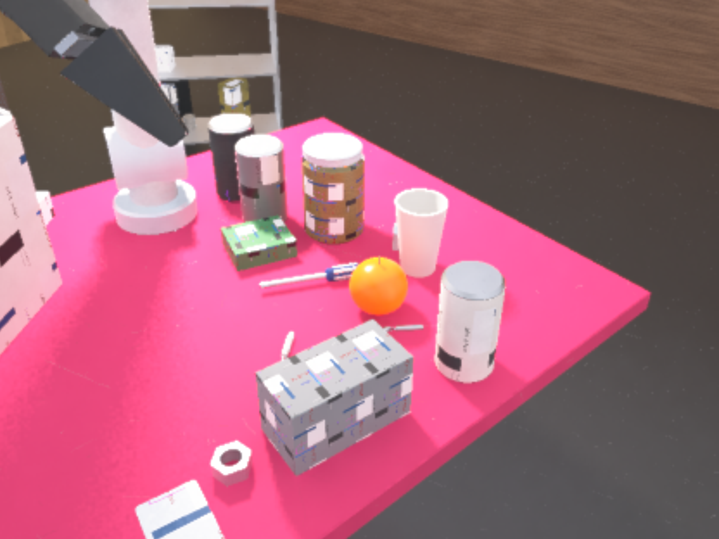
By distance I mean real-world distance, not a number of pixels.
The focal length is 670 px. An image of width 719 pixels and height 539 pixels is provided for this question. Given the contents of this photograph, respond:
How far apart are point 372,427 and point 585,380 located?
51.26 inches

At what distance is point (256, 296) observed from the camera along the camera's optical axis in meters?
0.86

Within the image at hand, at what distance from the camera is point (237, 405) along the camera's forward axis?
71.1 centimetres

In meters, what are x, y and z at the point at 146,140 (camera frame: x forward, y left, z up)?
(0.906, 0.281, 0.172)

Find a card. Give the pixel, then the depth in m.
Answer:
[182, 532], 0.595 m

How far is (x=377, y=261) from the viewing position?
80.3 centimetres

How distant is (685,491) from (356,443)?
1.19 meters

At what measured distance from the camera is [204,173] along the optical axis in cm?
112.0

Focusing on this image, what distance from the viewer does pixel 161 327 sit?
81.0cm

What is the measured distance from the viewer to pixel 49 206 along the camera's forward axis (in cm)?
99.2

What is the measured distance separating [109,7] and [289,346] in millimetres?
449

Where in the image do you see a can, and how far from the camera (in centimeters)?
(261, 178), 93.0 centimeters

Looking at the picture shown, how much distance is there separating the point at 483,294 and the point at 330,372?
166 mm

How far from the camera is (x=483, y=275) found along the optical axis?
2.248ft

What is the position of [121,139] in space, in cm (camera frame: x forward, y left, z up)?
(90.7, 31.3, 17.4)

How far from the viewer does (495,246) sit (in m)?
0.95
